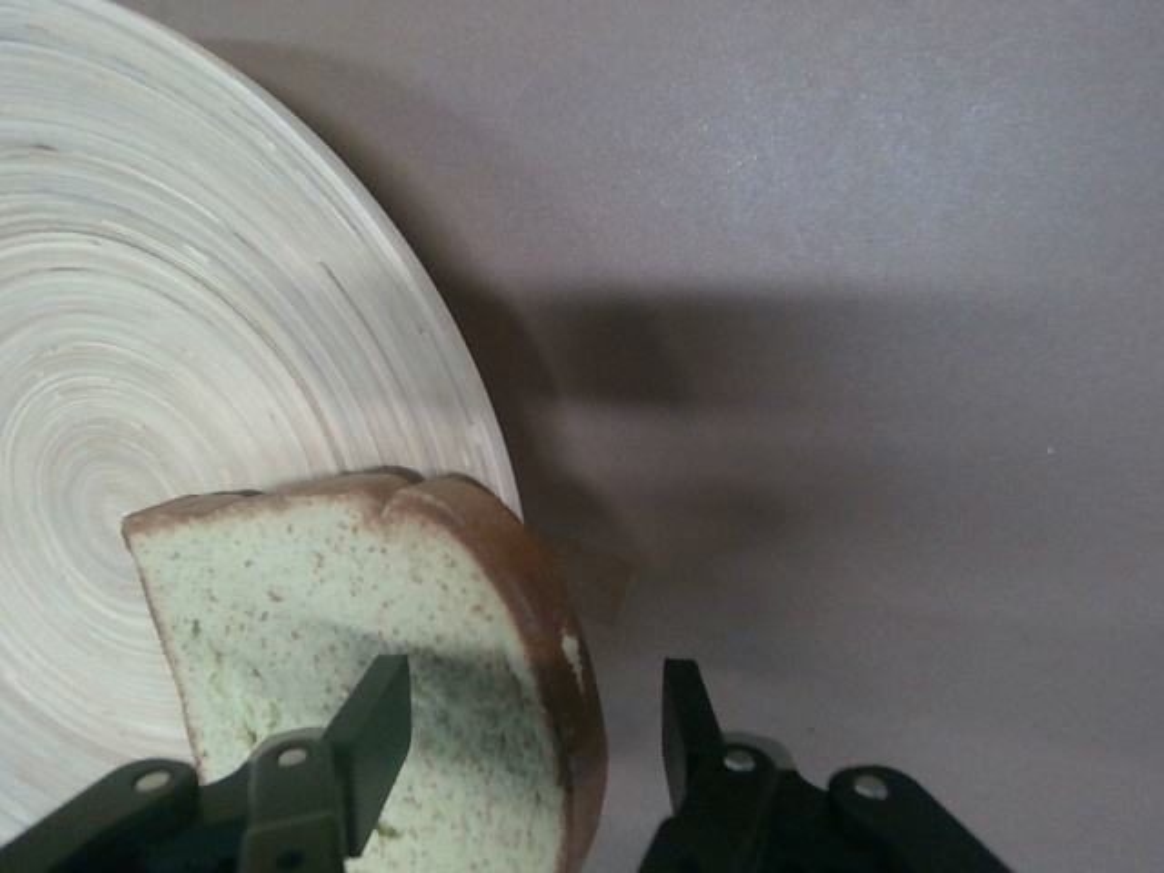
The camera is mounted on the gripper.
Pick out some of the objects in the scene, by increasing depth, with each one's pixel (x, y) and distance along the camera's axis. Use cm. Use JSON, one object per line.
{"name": "bread slice", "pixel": [268, 610], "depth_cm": 17.9}
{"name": "round white wooden plate", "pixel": [197, 295], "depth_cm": 19.4}

